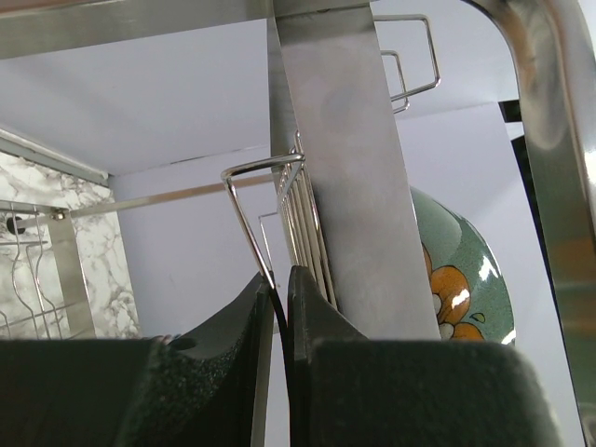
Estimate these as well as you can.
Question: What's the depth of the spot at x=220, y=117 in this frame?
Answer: 0.651 m

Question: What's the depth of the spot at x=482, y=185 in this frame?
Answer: 0.856 m

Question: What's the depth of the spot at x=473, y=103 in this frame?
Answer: 0.878 m

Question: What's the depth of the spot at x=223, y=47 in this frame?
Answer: 0.447 m

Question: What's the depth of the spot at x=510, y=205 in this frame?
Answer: 0.853 m

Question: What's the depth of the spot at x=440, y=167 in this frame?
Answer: 0.857 m

